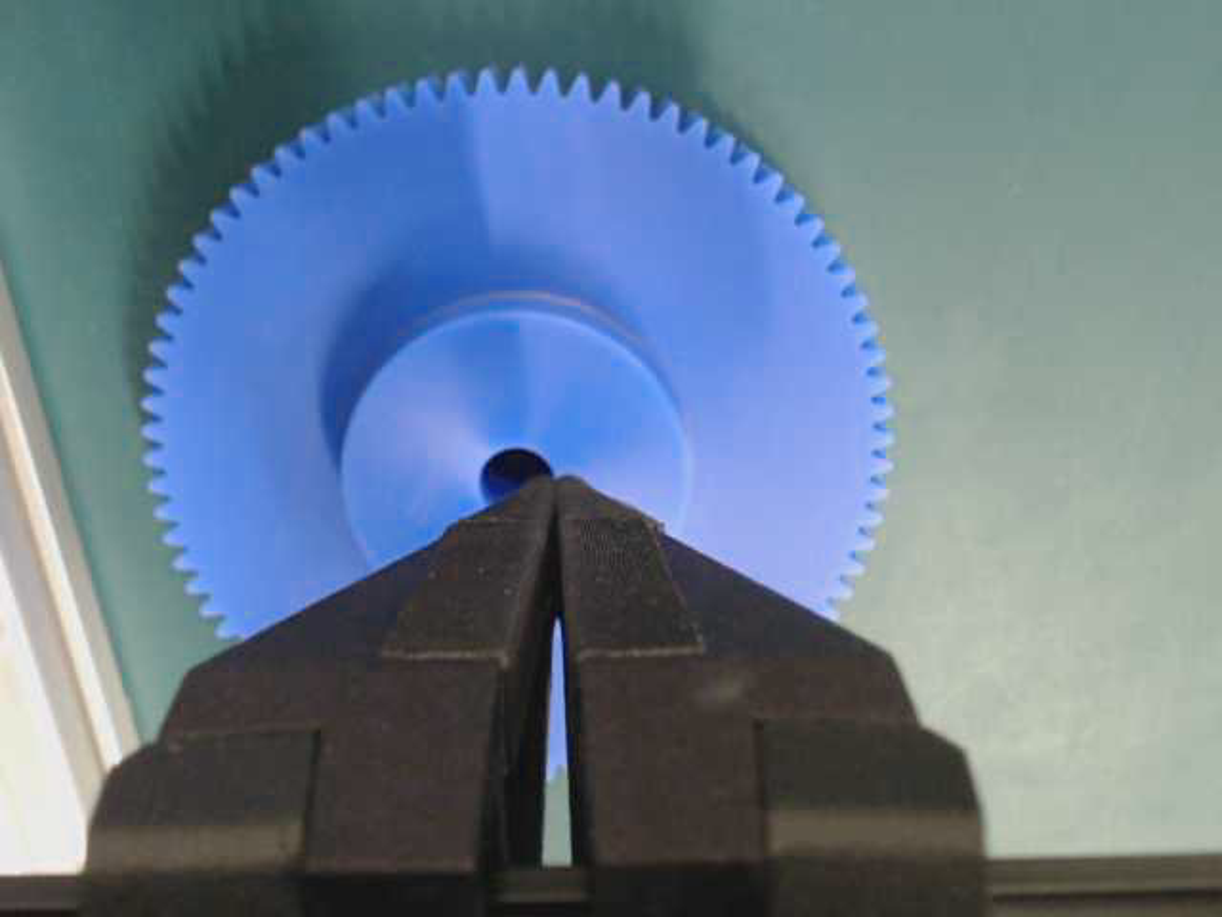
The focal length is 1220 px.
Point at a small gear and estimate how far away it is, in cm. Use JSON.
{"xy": [518, 365], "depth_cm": 19.4}
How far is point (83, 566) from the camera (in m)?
0.224
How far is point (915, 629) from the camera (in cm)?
23.3
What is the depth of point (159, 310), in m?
0.212
